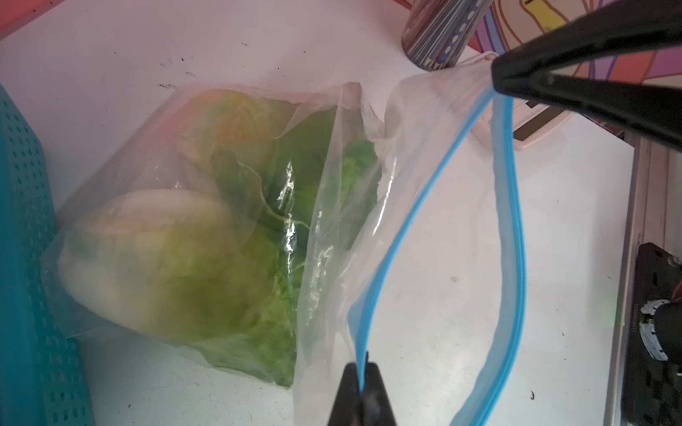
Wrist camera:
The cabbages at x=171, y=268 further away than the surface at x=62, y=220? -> no
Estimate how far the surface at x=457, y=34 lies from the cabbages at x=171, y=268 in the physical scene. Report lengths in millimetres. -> 382 mm
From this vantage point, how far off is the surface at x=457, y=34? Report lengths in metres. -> 0.356 m
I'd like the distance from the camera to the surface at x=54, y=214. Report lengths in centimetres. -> 26.3 cm
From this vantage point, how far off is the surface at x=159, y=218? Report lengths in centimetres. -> 19.6 cm
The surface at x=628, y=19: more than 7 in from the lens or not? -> no
